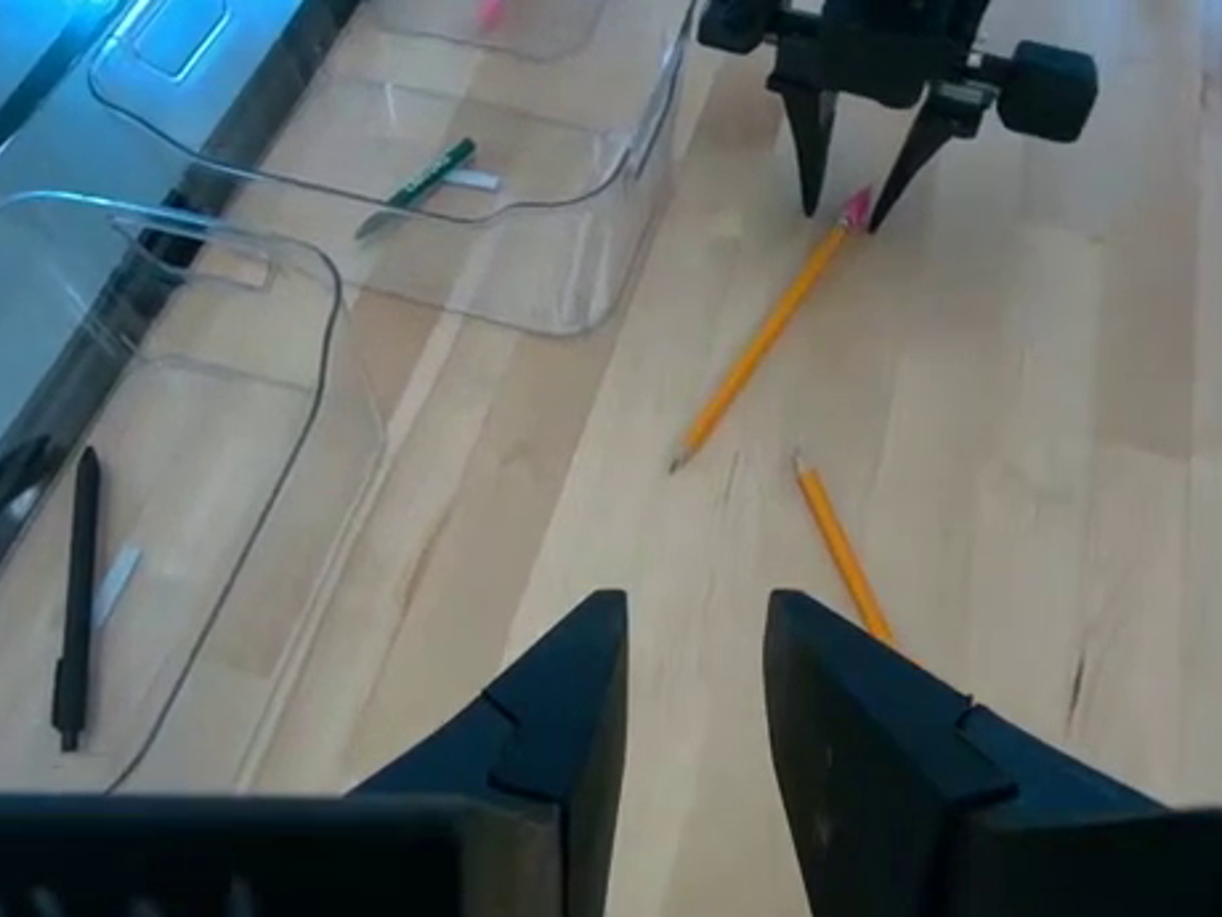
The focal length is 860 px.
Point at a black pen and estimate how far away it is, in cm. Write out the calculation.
Pixel: (86, 509)
Edge pixels: (67, 751), (88, 448)
Span in pixels = √((88 - 67)² + (751 - 448)²) = 304 px
Actual span ≈ 14.3 cm
Distance = focal length · actual span / span in pixels = 860 · 14.3 / 304 = 40.5 cm
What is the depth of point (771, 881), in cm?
33.0
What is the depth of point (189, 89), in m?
0.457
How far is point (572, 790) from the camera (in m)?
0.060
